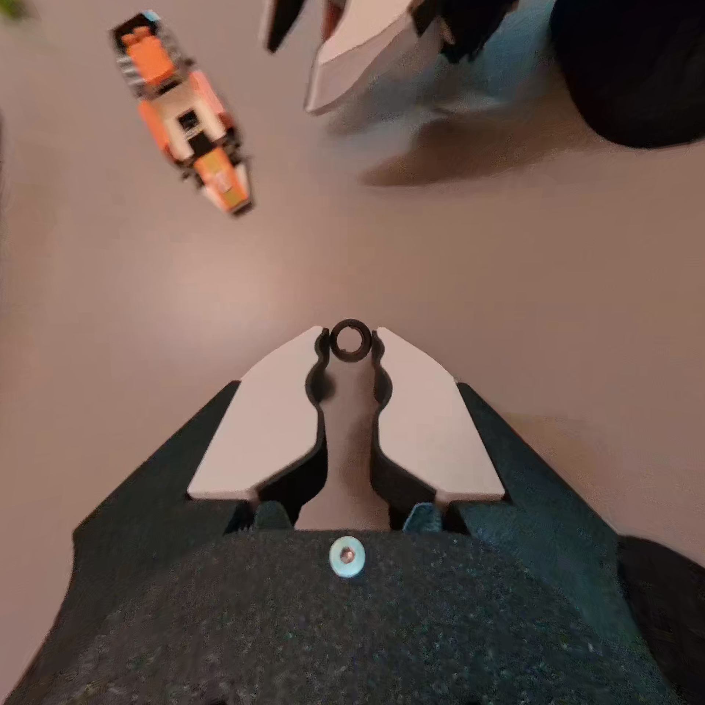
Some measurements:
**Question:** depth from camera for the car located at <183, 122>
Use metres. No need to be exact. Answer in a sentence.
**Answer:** From where the picture was taken, the car located at <183, 122> is about 0.19 m away.

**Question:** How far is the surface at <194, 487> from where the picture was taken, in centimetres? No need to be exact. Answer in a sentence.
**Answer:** The z-distance from the camera to the surface at <194, 487> is 6 cm.

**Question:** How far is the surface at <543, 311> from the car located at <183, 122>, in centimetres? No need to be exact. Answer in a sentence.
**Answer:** Taking depth into account, the surface at <543, 311> and the car located at <183, 122> are 26 cm apart.

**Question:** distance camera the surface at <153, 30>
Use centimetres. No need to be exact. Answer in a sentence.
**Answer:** The surface at <153, 30> sits 18 cm from the camera.

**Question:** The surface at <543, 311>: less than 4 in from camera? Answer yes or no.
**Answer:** No

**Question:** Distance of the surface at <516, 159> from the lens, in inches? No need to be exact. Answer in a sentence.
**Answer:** The distance between the lens and the surface at <516, 159> is 7 in.

